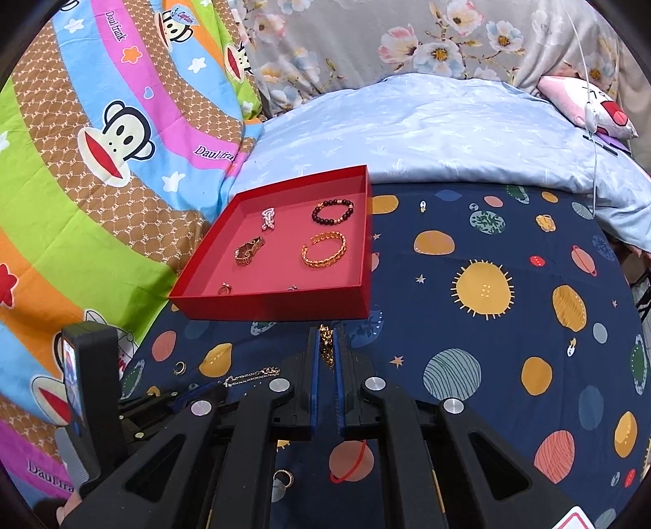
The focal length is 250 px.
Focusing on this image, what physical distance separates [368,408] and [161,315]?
0.38m

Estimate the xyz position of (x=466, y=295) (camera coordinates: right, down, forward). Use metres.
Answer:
(0.137, 0.021, 0.221)

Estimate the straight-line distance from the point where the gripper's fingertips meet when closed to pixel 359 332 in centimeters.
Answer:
10.3

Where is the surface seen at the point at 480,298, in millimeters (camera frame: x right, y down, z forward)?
(150, 24, 214)

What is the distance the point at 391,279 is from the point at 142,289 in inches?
14.32

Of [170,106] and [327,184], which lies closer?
[327,184]

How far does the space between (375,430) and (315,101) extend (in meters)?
1.10

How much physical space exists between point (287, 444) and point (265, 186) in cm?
38.1

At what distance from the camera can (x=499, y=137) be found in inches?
15.02

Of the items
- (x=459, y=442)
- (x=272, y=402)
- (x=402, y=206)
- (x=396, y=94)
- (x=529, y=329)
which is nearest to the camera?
(x=459, y=442)

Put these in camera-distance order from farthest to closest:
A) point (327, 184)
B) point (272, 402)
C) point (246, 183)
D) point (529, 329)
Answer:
point (246, 183), point (327, 184), point (529, 329), point (272, 402)

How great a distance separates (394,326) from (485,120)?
2.011 feet

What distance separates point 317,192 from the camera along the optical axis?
40.2 centimetres

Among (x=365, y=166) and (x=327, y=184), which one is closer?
(x=365, y=166)

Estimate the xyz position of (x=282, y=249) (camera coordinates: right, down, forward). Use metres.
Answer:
(-0.063, -0.034, 0.348)

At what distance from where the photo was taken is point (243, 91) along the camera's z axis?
0.74 m

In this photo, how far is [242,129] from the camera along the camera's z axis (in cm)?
62.7

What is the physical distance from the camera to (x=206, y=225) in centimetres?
43.4

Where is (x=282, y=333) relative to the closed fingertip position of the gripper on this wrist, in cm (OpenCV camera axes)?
(-4.7, 2.5, 12.3)

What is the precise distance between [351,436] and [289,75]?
4.118 ft

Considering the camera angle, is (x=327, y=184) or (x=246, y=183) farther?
(x=246, y=183)

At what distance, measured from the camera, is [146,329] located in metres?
0.33

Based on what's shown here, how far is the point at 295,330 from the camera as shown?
0.825 feet

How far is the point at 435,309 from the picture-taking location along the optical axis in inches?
8.71

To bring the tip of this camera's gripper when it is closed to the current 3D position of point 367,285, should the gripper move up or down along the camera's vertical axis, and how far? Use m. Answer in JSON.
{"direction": "up", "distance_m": 0.025}

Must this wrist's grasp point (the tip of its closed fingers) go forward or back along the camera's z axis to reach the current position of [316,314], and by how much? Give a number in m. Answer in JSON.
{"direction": "forward", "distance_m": 0.110}

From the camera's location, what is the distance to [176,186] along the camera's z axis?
0.46 metres
